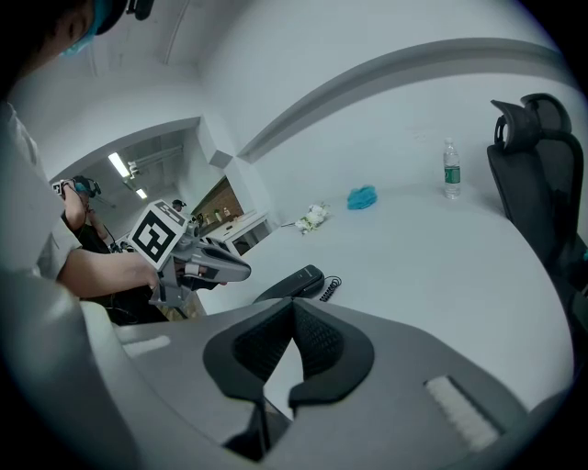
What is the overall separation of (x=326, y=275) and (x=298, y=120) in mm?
1155

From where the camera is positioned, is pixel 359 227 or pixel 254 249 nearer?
pixel 359 227

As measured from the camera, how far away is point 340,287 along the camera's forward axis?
288 millimetres

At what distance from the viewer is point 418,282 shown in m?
0.205

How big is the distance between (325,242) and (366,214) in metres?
0.232

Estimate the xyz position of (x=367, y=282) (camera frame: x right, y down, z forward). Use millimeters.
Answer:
(157, 106, 267)

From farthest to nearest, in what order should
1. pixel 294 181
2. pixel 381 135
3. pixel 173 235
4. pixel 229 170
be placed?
pixel 229 170
pixel 294 181
pixel 381 135
pixel 173 235

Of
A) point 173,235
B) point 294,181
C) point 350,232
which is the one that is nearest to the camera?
point 173,235

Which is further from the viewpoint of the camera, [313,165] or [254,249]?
[313,165]

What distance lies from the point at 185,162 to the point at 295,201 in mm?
3466

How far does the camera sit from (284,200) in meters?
1.471

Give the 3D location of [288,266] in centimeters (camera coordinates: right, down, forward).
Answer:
(-2.0, 11.1, 44.4)

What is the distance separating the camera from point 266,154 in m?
1.307

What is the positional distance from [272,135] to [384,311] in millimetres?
1454

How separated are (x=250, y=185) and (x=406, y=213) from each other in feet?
5.026

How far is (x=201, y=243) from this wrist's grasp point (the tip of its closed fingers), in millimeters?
207

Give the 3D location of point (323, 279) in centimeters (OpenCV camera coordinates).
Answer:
(6.2, 9.8, 28.0)

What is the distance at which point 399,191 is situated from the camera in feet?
2.039

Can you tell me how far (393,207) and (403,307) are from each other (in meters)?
0.445

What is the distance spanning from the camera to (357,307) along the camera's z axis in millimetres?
229

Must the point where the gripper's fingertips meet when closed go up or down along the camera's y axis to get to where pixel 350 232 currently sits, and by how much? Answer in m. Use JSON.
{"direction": "up", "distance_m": 0.053}

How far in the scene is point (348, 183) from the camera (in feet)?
3.094

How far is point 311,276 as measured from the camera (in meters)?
0.278

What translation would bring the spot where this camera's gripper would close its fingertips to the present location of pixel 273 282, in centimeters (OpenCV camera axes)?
(-5.5, 9.5, 29.2)

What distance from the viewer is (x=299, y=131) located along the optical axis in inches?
38.27

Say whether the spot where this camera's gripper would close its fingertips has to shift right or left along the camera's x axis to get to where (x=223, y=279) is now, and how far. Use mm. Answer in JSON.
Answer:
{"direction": "left", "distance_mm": 100}

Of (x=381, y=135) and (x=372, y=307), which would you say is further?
(x=381, y=135)
